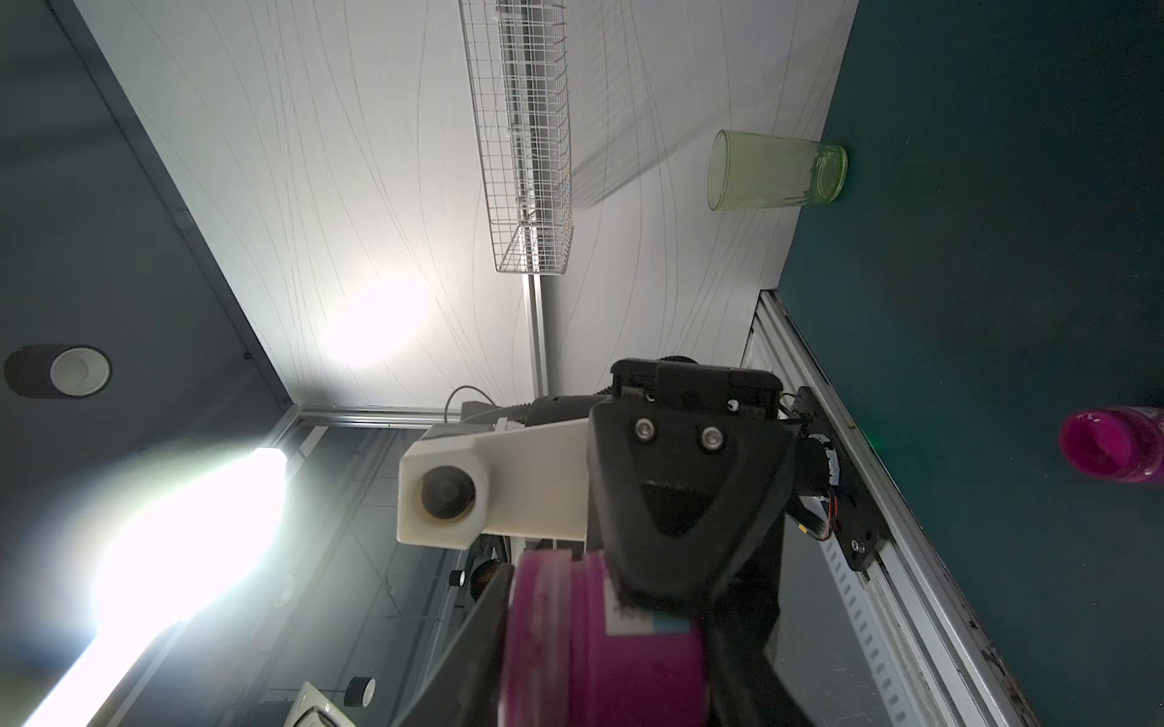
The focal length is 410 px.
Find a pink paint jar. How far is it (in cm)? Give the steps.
Position in the image: (564, 640)
Endpoints: (505, 638), (701, 638)
Size in pixels = 701 - 505 = 196 px
True size: about 3.4 cm
Depth = focal length * true size / size in pixels = 410 * 3.4 / 196 = 7.1 cm
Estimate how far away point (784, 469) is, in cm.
11.1
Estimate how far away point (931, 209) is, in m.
0.349
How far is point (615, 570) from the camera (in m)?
0.078
